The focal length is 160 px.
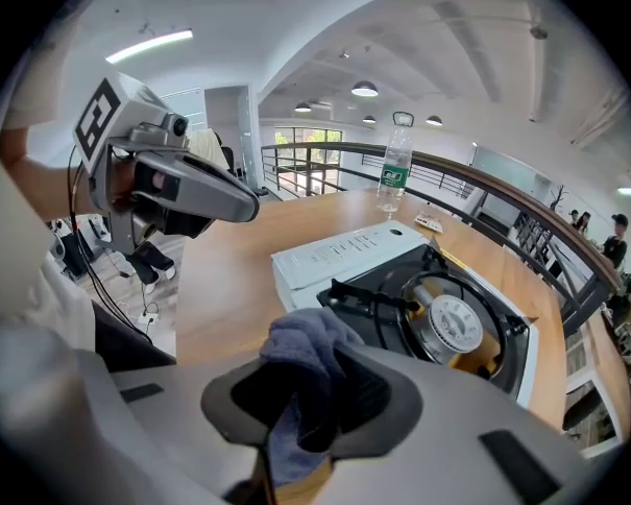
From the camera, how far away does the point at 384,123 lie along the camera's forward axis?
14.937 ft

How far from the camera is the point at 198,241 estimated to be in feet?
1.224

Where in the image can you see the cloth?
(299, 333)

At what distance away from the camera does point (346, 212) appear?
1.709 feet

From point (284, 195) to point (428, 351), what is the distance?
10.041 ft

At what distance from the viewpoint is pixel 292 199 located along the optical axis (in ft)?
1.998

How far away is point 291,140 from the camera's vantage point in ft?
15.715

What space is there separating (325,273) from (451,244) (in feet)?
1.498

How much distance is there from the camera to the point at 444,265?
0.172 metres

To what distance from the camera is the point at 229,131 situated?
3370 millimetres

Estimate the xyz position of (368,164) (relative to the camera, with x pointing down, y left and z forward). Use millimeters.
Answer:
(-3616, -2145, 5825)

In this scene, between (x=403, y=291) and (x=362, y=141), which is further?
(x=362, y=141)

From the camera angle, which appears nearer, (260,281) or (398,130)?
(260,281)

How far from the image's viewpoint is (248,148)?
3.147 metres

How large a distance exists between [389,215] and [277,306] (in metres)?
0.482

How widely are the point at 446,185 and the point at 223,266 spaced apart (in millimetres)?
6180

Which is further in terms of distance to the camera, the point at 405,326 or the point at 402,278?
the point at 402,278

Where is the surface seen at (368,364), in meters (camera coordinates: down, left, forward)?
(0.054, -0.026, 0.063)
